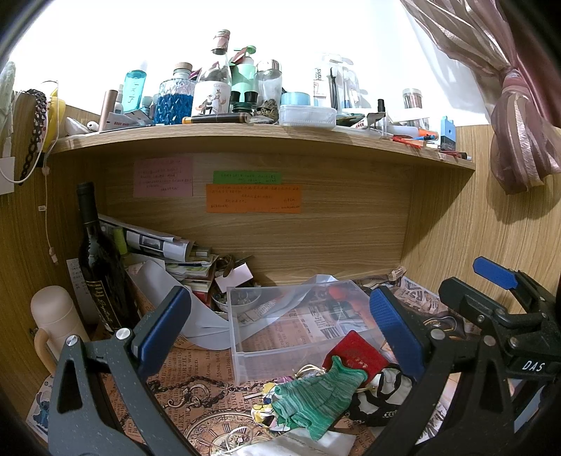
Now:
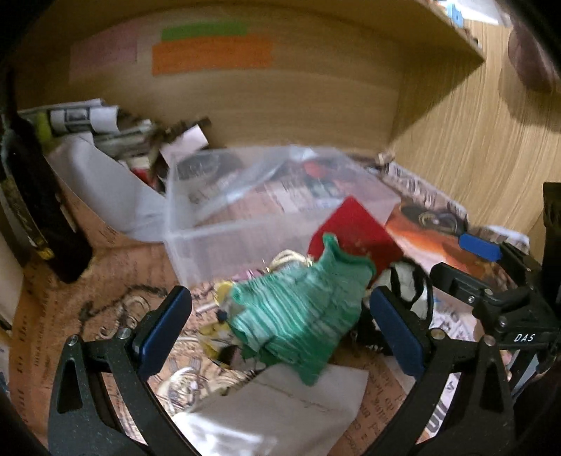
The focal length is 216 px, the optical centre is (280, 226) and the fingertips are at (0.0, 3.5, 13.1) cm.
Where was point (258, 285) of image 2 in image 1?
[289, 385]
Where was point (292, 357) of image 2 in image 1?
[306, 423]
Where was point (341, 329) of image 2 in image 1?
[337, 410]
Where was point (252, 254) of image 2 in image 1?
[285, 364]
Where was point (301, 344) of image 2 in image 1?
[312, 417]
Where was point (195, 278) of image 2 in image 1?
[245, 377]
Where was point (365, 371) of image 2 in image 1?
[354, 435]
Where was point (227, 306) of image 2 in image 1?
[271, 395]
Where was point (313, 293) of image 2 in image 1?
[321, 390]
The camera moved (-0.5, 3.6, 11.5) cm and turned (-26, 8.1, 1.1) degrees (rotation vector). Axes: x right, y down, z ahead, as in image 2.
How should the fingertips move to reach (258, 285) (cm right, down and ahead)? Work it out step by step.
In image 1: (289, 385)
Lens distortion: too large to triangulate
Estimated depth ≈ 13.0 cm
Right of the camera = (x − centre x) × depth / focal length = (258 − 280) × 13.0 / 216 = -1.3 cm
Down from the camera = (y − centre y) × depth / focal length = (285 − 226) × 13.0 / 216 = 3.6 cm
Offset = (right, down, depth) − fingertips = (-1.3, 3.6, 13.0) − (0.0, 3.5, 13.1) = (-1.3, 0.1, -0.1) cm
Between the fingers? yes
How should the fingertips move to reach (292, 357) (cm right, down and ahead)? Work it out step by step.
In image 1: (306, 423)
Lens distortion: too large to triangulate
Estimated depth ≈ 11.8 cm
Right of the camera ≈ 0.7 cm
Down from the camera ≈ 8.2 cm
Offset = (right, down, depth) − fingertips = (0.7, 8.2, 11.8) − (0.0, 3.5, 13.1) = (0.7, 4.7, -1.3) cm
Between the fingers? no
